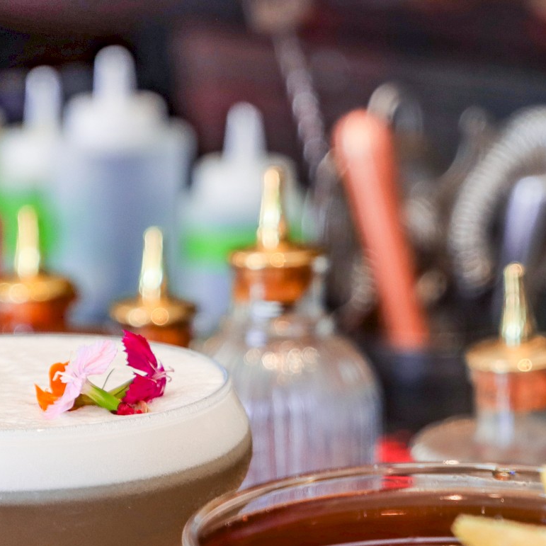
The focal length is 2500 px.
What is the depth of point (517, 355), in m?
0.696
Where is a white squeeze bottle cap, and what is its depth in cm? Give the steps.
Pixel: (32, 134)
Opposite edges: (16, 187), (52, 67)
Span in the image = sqrt((52 - 16)^2 + (187 - 67)^2) = 125 px
Physical span: about 5.8 cm
Distance from the camera = focal length * physical span / span in the image = 2500 * 5.8 / 125 = 116.0 cm
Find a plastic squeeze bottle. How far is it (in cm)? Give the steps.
Pixel: (114, 183)
Opposite edges: (93, 321), (127, 51)
Span in the image = sqrt((127 - 93)^2 + (321 - 51)^2) = 272 px
Physical span: about 12.3 cm
Distance from the camera = focal length * physical span / span in the image = 2500 * 12.3 / 272 = 113.1 cm
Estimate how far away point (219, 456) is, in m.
0.566
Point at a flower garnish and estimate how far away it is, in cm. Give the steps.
Pixel: (100, 367)
Opposite edges: (37, 394), (163, 367)
Span in the image = sqrt((163 - 37)^2 + (394 - 367)^2) = 129 px
Physical span: about 2.9 cm
Distance from the camera = focal length * physical span / span in the image = 2500 * 2.9 / 129 = 56.2 cm
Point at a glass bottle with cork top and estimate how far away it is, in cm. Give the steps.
Pixel: (292, 356)
Opposite edges: (267, 170), (321, 467)
Span in the image = sqrt((321 - 267)^2 + (467 - 170)^2) = 302 px
Physical span: about 9.4 cm
Distance from the camera = focal length * physical span / span in the image = 2500 * 9.4 / 302 = 77.8 cm
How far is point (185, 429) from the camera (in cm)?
56.1
